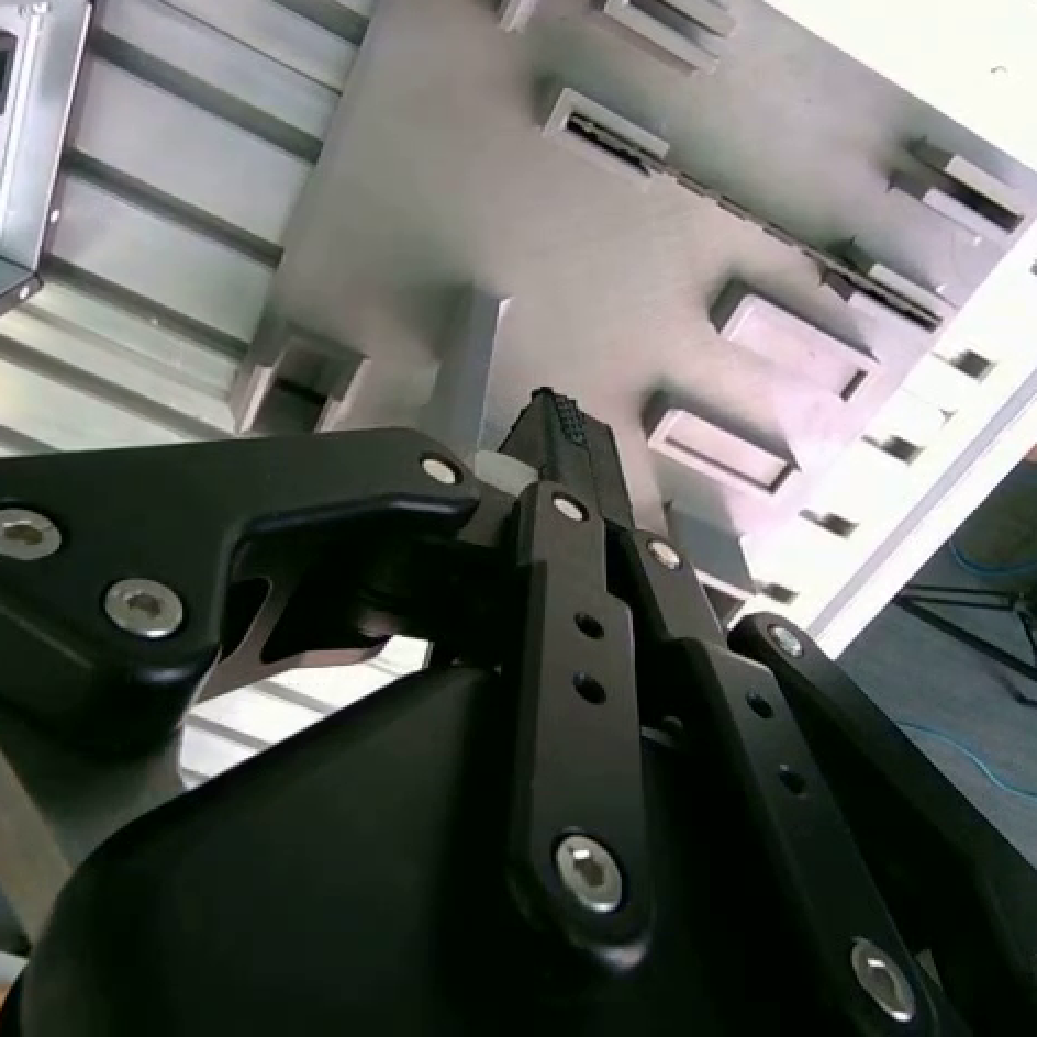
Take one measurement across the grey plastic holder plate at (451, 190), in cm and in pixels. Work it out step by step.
Real size ≈ 21.6 cm
Edge pixels: (335, 127), (920, 357)
Size in pixels = √((920 - 335)² + (357 - 127)²) = 629 px
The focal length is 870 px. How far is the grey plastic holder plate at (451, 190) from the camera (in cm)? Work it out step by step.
Depth = focal length · real size / size in pixels = 870 · 21.6 / 629 = 29.9 cm
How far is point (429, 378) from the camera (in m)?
0.32
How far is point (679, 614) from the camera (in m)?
0.12
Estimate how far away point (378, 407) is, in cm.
32.8
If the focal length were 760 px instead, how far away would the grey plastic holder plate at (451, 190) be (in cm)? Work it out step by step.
Depth = focal length · real size / size in pixels = 760 · 21.6 / 629 = 26.1 cm
